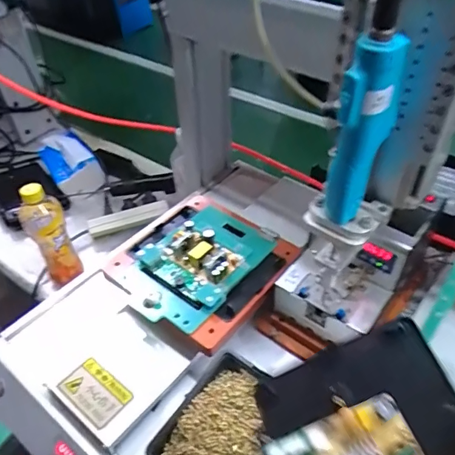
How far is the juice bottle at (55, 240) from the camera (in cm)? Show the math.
Edges: (24, 184), (72, 279)
Actual span parallel to the image plane ≈ 18.7 cm
Span in pixels = √((72 - 24)² + (279 - 184)²) = 106 px
Focal length ≈ 450 px
Distance from the camera = focal length × actual span / span in pixels = 450 × 18.7 / 106 = 79.4 cm
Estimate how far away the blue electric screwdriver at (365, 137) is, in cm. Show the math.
Edges: (380, 41), (348, 222)
Actual span parallel to the image plane ≈ 14.9 cm
Span in pixels = √((380 - 348)² + (222 - 41)²) = 184 px
Distance from the camera = focal length × actual span / span in pixels = 450 × 14.9 / 184 = 36.4 cm
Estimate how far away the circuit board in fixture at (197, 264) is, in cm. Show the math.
Edges: (163, 245), (219, 294)
Actual span parallel to the image plane ≈ 9.8 cm
Span in pixels = √((219 - 163)² + (294 - 245)²) = 74 px
Distance from the camera = focal length × actual span / span in pixels = 450 × 9.8 / 74 = 59.6 cm
